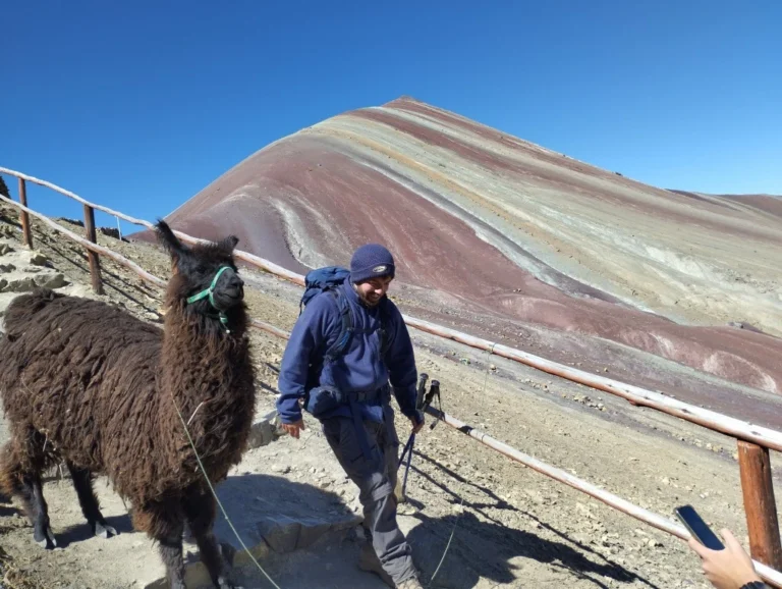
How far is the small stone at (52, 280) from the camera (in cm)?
650.8
